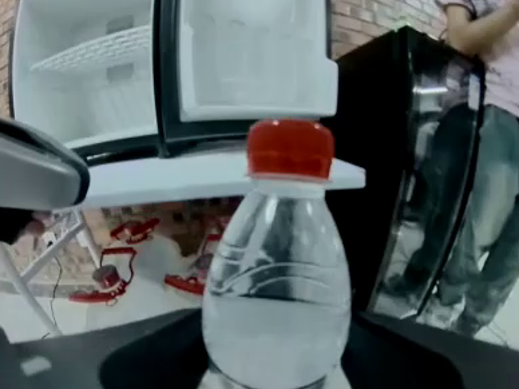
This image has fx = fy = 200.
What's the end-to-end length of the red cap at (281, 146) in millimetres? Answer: 29 mm
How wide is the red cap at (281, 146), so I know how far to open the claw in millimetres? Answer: 18 mm
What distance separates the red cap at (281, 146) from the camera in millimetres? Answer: 63 mm
